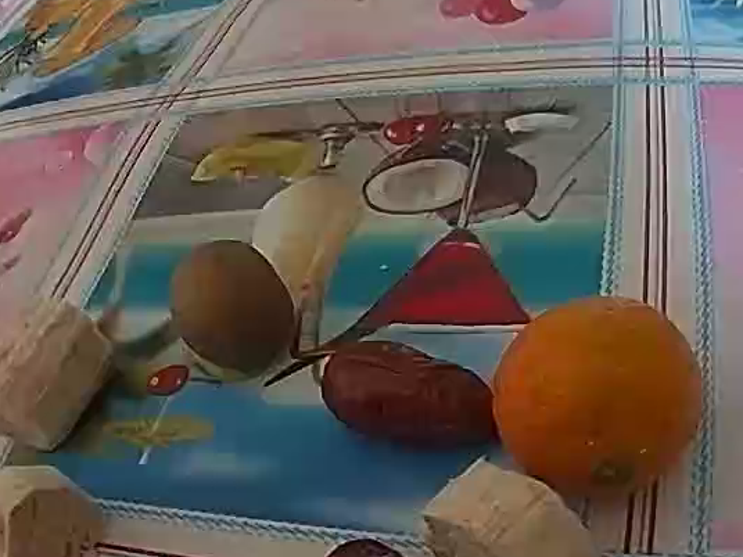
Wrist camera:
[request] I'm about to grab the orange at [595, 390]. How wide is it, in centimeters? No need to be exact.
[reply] The real-world width of the orange at [595, 390] is close to 3 centimeters.
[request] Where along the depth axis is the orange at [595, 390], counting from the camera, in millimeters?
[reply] The camera sees the orange at [595, 390] at a depth of 115 millimeters.
